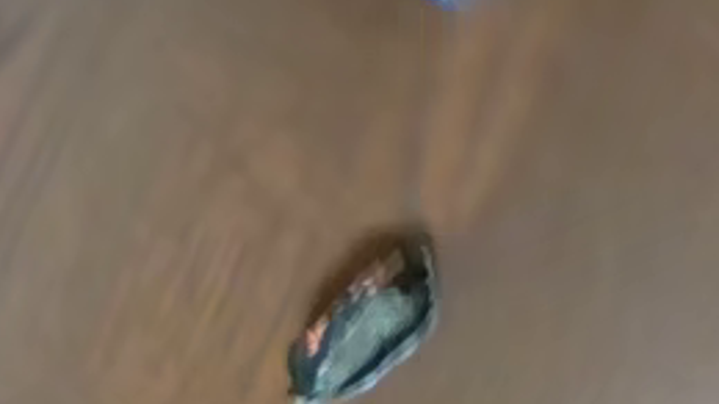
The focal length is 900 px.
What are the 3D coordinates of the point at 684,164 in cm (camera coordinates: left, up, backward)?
(-11.0, 1.3, -31.0)

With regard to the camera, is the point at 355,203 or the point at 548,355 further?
the point at 355,203

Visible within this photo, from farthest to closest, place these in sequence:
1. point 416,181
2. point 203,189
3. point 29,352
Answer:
point 29,352, point 203,189, point 416,181

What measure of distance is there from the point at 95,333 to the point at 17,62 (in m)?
0.14

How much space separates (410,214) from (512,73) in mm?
68

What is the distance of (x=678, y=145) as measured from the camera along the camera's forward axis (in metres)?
0.31

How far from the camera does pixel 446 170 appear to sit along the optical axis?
0.35 m

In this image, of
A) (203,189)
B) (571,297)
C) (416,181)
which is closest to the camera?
(571,297)

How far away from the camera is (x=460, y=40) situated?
0.34 m

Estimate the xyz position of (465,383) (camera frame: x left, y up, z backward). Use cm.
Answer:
(-4.0, -6.8, -34.8)

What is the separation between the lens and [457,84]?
344 mm

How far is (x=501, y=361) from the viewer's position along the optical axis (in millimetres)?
342

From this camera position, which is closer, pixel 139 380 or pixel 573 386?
pixel 573 386

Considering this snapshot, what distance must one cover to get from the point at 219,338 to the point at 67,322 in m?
0.09

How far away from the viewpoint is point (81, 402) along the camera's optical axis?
43.6 centimetres

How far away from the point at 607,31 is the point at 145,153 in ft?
0.70

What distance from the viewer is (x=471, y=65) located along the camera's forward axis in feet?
1.12

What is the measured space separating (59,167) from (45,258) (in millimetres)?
46

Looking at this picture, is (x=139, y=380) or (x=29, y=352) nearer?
(x=139, y=380)

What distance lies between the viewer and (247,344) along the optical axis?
0.39 m

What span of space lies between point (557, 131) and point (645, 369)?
0.09m

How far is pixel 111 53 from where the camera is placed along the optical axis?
1.375ft

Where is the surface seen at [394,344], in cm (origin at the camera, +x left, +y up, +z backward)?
(-1.3, -5.4, -34.9)
